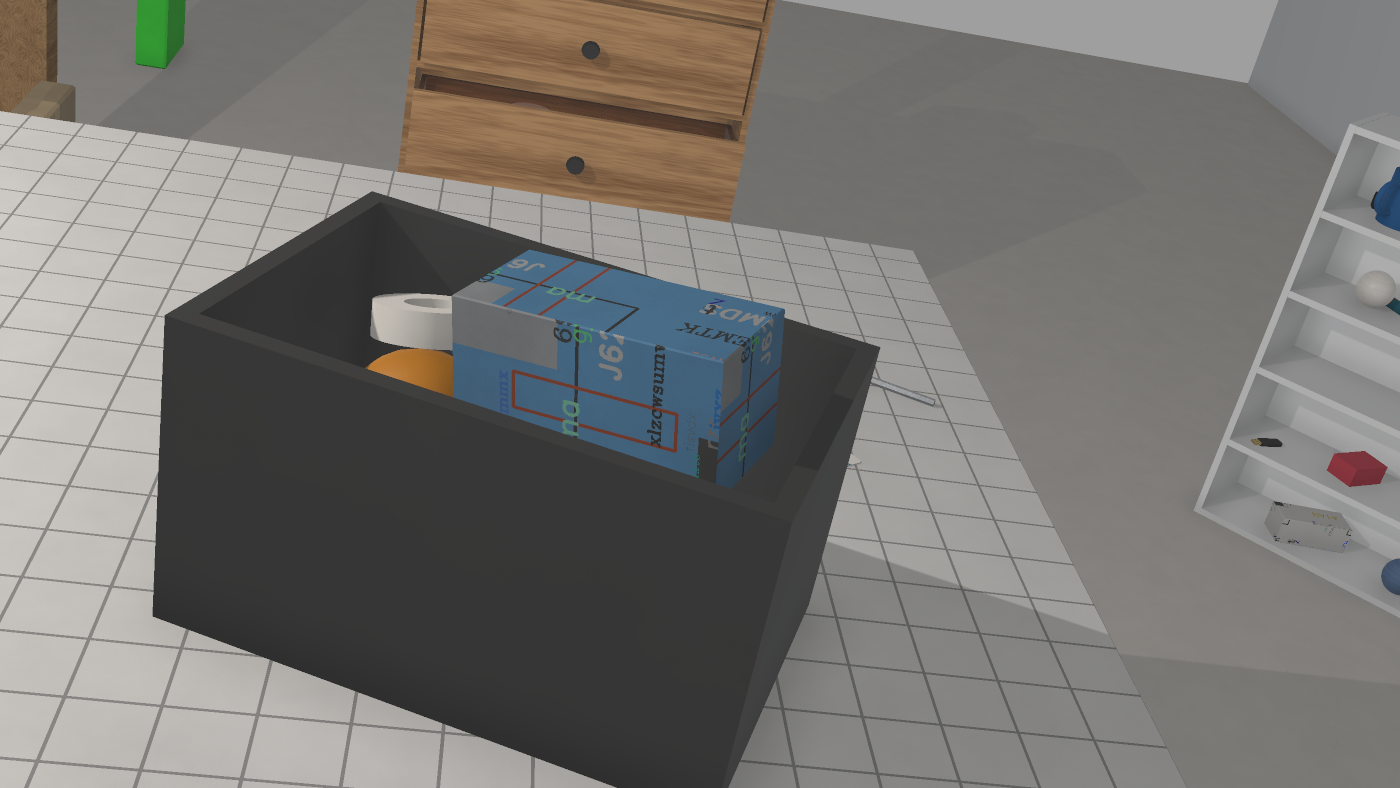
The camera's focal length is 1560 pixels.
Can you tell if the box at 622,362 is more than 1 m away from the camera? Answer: No.
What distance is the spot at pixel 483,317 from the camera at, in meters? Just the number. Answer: 0.731
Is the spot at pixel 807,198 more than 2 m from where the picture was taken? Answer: Yes.
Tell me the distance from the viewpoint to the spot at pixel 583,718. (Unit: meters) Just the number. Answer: 0.730
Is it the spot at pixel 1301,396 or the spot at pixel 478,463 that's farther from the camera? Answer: spot at pixel 1301,396
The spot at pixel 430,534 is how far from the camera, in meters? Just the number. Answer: 0.713
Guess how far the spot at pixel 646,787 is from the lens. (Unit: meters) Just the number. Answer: 0.736
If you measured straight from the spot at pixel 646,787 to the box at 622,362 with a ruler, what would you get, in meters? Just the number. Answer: 0.202
